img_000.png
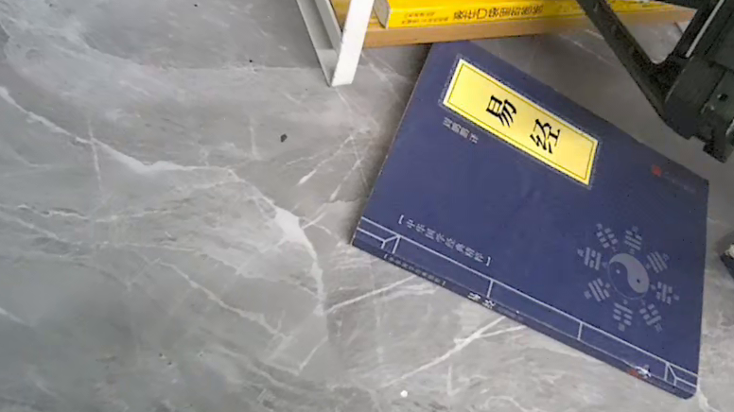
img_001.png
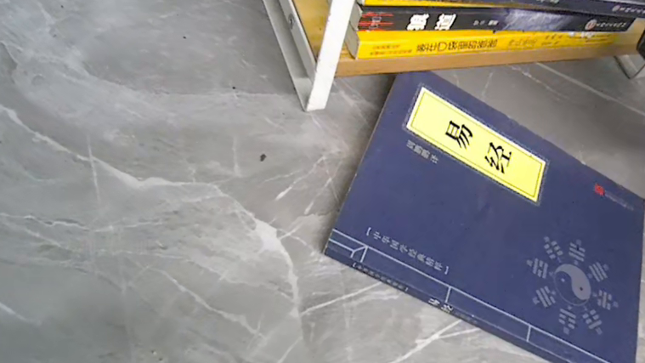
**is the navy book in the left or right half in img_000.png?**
right

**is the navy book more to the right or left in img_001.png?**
right

